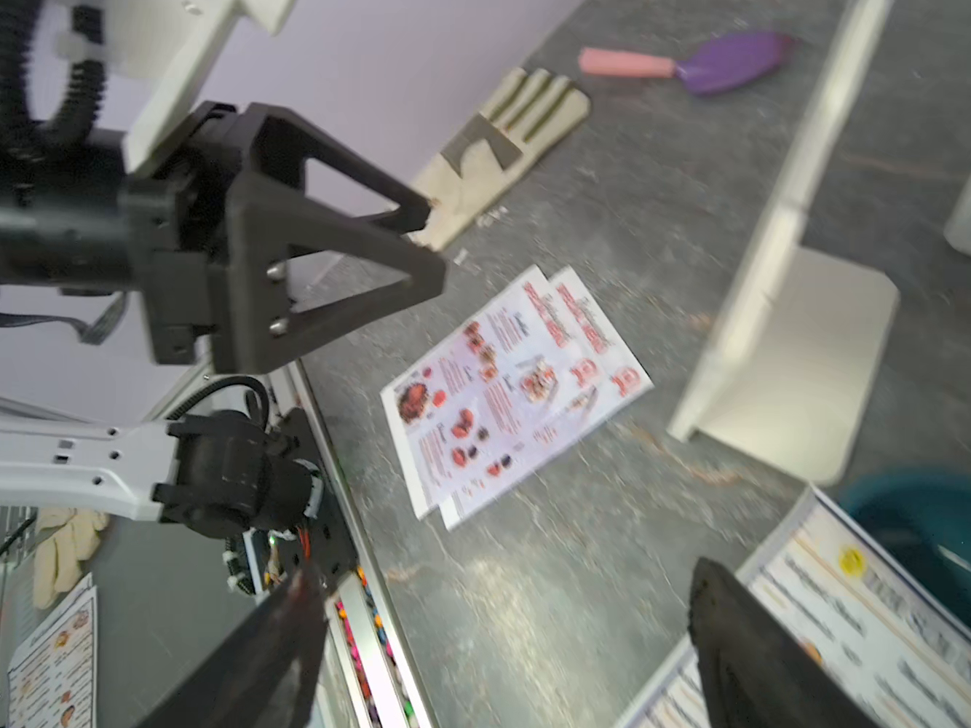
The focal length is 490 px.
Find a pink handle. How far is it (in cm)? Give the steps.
Pixel: (605, 62)
Opposite edges: (578, 60), (675, 70)
Span in pixels = √((675 − 578)² + (70 − 60)²) = 98 px
Physical span ≈ 10.3 cm
Depth = focal length × physical span ÷ span in pixels = 490 × 10.3 ÷ 98 = 51.5 cm
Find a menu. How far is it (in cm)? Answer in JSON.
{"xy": [52, 681], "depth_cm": 56.4}
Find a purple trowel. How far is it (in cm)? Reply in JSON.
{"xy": [741, 57], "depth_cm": 47.8}
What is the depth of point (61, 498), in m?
0.354
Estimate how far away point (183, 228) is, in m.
0.147
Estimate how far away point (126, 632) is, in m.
0.542
